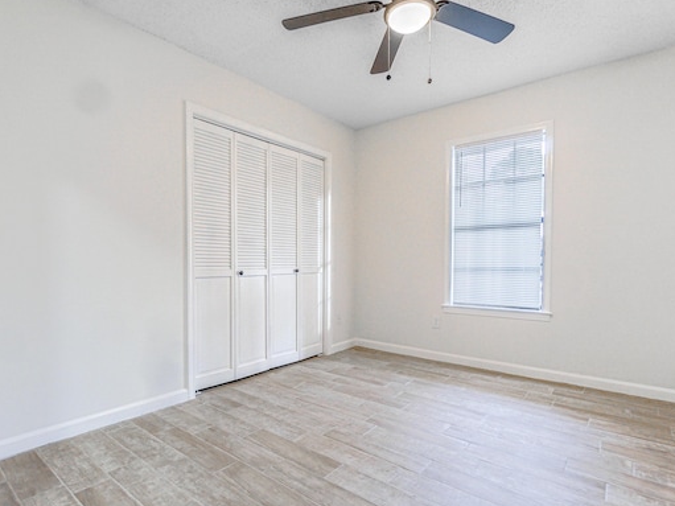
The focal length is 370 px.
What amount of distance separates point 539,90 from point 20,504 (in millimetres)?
4664

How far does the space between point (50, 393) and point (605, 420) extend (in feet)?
11.9

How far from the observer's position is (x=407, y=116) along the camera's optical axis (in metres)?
4.32

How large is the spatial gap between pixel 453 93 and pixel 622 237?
1.96 metres

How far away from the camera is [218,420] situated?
8.03ft

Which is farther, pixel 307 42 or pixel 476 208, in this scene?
pixel 476 208

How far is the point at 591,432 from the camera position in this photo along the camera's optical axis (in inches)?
95.8

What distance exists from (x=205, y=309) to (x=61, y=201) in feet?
4.33

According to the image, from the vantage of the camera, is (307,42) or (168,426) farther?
(307,42)

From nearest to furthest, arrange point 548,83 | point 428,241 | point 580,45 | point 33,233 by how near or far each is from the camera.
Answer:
point 33,233 < point 580,45 < point 548,83 < point 428,241

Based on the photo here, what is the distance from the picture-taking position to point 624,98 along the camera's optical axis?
319 centimetres

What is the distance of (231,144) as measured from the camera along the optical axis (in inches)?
127

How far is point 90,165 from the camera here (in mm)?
2283

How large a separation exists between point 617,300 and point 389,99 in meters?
2.74

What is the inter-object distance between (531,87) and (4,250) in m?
4.29

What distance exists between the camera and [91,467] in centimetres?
184

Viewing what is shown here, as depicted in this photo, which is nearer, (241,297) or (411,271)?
(241,297)

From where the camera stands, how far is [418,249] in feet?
13.9

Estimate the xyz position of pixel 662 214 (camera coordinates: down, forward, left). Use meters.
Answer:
(-0.29, 3.05, -2.51)

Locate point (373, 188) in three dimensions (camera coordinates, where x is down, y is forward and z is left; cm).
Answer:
(-80, 460, -42)

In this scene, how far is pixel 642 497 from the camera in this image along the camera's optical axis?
1.78 meters

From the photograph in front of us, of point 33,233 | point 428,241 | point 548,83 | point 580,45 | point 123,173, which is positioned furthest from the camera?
point 428,241

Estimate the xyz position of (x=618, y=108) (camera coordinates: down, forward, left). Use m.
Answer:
(-1.18, 3.22, -2.29)
